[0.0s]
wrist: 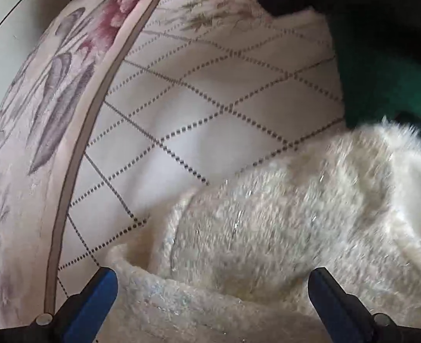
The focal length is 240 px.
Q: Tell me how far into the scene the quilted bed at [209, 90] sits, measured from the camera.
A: Around 223 millimetres.
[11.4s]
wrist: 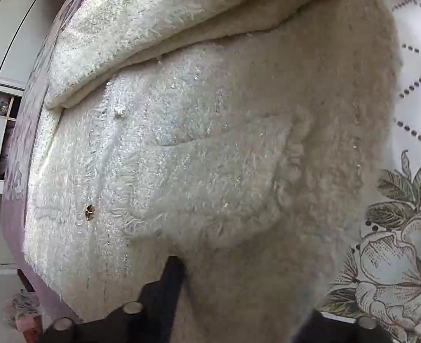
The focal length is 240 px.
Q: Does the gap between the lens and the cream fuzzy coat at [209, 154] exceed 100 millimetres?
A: Yes
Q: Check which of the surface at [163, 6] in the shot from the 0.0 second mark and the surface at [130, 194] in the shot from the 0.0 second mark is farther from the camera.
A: The surface at [163, 6] in the shot from the 0.0 second mark, it's more distant.
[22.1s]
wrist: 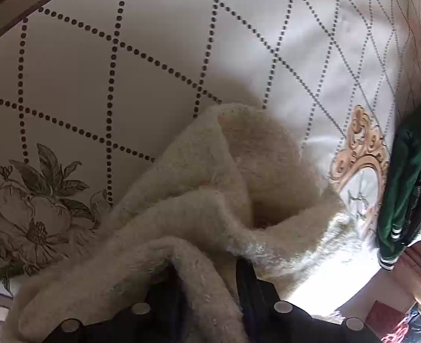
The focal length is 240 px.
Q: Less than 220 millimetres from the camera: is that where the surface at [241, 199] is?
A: Yes
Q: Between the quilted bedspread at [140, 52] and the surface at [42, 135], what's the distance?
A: Around 74 millimetres, point to point.
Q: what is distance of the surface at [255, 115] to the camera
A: It's 152 millimetres away.
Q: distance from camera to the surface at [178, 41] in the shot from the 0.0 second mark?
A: It's roughly 274 millimetres from the lens.
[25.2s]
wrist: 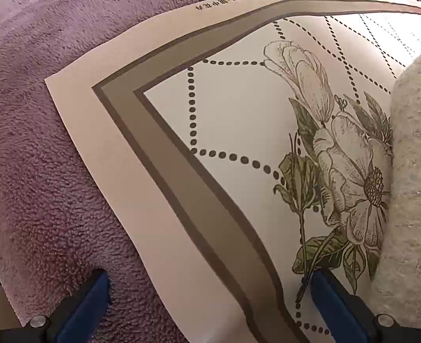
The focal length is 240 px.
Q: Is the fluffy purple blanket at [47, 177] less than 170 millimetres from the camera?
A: Yes
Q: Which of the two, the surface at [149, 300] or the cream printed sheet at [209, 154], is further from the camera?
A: The cream printed sheet at [209, 154] lies farther out.
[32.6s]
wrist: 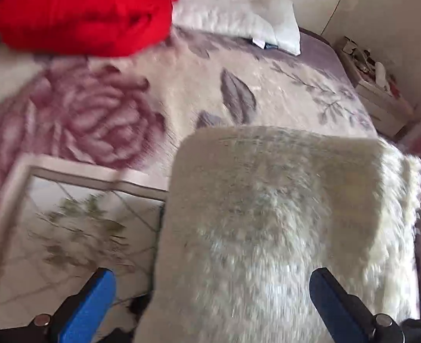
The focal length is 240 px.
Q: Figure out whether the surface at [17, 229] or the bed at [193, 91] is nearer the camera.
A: The surface at [17, 229], I think.
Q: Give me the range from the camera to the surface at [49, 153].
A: About 337 millimetres.
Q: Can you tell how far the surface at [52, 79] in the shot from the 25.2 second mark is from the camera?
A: I'd say 127 millimetres.
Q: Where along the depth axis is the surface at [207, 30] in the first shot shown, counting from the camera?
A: Close to 263 millimetres.
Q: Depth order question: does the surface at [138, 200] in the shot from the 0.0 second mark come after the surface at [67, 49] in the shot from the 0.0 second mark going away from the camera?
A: No
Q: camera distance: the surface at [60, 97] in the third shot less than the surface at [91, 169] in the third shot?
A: Yes
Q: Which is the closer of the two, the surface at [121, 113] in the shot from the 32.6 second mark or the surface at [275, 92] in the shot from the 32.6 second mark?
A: I'd say the surface at [121, 113] in the shot from the 32.6 second mark.
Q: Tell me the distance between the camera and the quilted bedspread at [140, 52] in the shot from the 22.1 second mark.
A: 121 millimetres, roughly.
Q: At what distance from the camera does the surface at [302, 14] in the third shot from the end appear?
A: About 143 millimetres from the camera.
